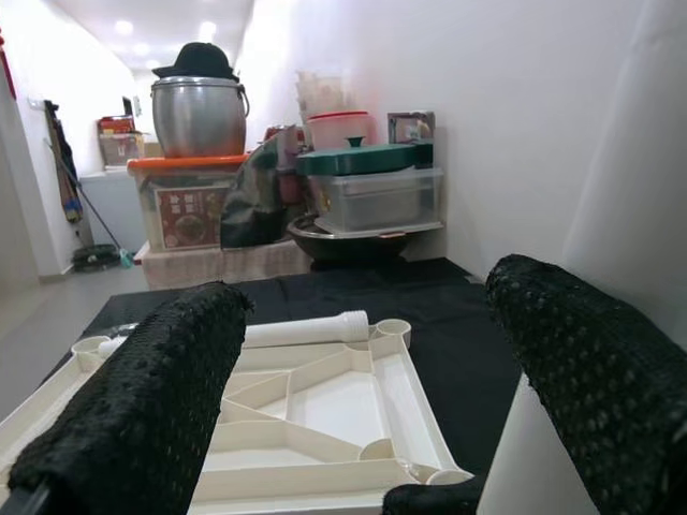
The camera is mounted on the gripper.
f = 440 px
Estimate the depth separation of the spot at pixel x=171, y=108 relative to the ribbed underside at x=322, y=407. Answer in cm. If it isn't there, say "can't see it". 57.7
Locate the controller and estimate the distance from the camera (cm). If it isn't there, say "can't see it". can't see it
